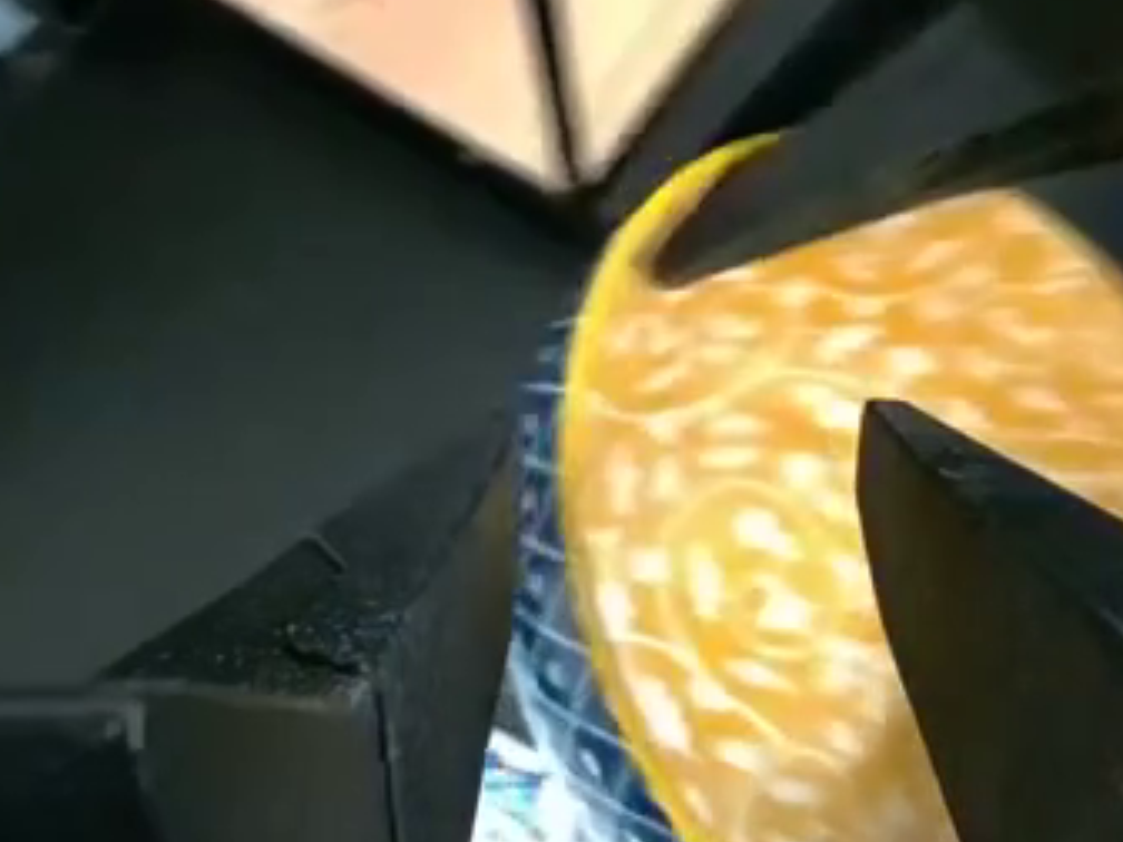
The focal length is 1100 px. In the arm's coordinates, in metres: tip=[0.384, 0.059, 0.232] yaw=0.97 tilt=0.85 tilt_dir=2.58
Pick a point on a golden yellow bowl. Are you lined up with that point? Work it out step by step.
Golden yellow bowl: at (957, 309)
Spot straight below the gripper: (700, 601)
Gap right in the picture ≈ 0.045 m
Gap up in the picture ≈ 0.046 m
Picture right, in the arm's axes = (cos(yaw), sin(yaw)) = (cos(0.97), sin(0.97)) = (0.565, 0.825)
Picture up, in the arm's axes = (-sin(yaw), cos(yaw)) = (-0.825, 0.565)
Move = gap right × picture right + gap up × picture up = 0.045 × (0.565, 0.825) + 0.046 × (-0.825, 0.565) = (-0.013, 0.063) m
Goal = tip + move = (0.384, 0.059) + (-0.013, 0.063) = (0.371, 0.122) m
Length of the move = √((-0.013)² + 0.063²) = 0.064 m
Lined up (within 0.02 m)? 0.064 ≥ 0.02, so no
